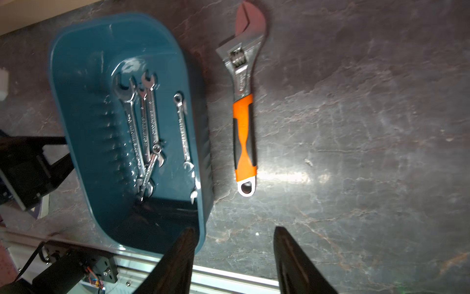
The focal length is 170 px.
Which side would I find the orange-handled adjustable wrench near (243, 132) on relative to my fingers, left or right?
Right.

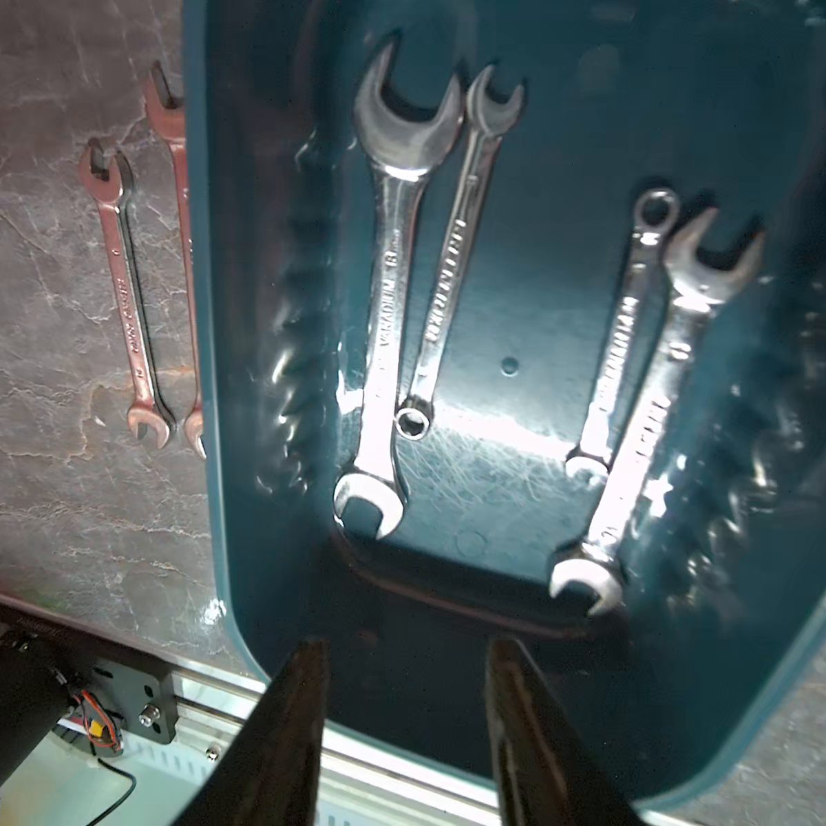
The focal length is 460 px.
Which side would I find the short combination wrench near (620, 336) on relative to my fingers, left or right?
Right.

